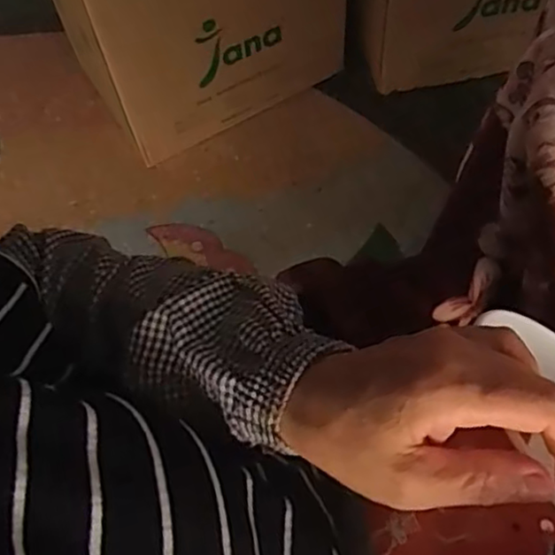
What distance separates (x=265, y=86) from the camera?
4.646 ft

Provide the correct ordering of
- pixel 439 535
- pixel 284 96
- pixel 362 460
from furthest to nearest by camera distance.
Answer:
pixel 284 96
pixel 439 535
pixel 362 460

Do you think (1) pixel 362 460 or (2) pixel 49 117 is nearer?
(1) pixel 362 460

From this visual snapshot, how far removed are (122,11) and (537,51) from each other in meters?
0.844

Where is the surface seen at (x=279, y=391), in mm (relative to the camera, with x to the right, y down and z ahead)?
(2, 48, 293)

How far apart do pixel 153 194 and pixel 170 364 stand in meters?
1.207

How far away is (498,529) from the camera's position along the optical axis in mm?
283

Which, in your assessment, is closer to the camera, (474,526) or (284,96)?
(474,526)

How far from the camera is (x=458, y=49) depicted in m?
1.420

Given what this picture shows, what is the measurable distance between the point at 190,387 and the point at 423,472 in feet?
0.407

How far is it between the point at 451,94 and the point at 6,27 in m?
1.150

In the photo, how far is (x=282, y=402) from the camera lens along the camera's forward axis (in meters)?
0.292

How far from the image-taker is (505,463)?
257 millimetres

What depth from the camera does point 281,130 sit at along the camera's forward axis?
145.4cm

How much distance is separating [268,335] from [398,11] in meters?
1.253

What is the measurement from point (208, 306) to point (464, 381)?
14.1 cm

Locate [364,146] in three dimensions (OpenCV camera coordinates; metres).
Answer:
(0.197, -0.300, 1.389)

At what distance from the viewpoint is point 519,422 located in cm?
24.6

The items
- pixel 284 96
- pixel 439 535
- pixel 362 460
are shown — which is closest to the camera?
pixel 362 460

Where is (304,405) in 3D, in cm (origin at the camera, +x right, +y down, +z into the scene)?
(1.3, 5.3, 28.7)

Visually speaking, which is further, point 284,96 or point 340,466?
point 284,96

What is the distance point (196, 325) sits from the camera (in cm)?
33.1

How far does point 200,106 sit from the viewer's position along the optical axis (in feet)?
4.455
